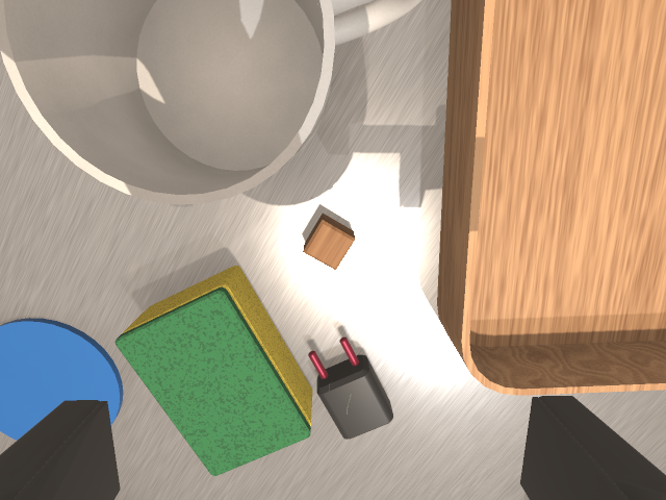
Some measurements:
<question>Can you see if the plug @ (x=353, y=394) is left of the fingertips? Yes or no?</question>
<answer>No</answer>
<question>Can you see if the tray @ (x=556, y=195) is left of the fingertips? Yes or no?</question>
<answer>No</answer>
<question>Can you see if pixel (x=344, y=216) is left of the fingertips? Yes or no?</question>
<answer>No</answer>
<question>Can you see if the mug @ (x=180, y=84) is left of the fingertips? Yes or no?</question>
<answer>Yes</answer>
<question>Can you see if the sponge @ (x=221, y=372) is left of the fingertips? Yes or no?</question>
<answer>Yes</answer>
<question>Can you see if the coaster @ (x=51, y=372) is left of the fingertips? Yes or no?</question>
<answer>Yes</answer>
